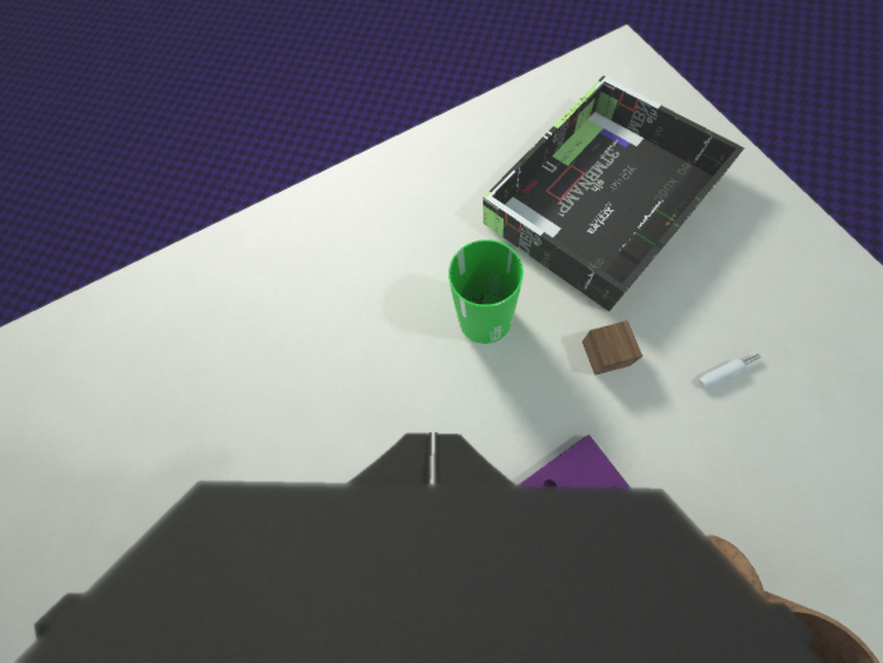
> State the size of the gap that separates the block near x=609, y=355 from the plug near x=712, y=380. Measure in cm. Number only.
5.2
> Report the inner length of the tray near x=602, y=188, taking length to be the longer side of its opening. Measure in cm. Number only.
16.9
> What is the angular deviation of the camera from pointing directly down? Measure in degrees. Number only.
20
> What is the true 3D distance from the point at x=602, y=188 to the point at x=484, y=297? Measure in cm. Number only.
16.1
